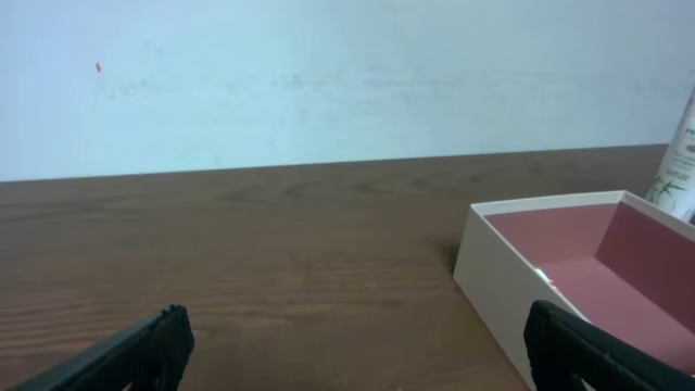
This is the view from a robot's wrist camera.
Input: Give the 3D distance separating the spot at pixel (198, 303) and the spot at pixel (217, 266). I need it in cm.
Output: 5.3
Input: Which of the spot at pixel (240, 278) and the spot at pixel (237, 218) is the camera farther from?
Output: spot at pixel (237, 218)
Input: What is the distance between the camera and the spot at pixel (217, 266), in cm?
Output: 38.1
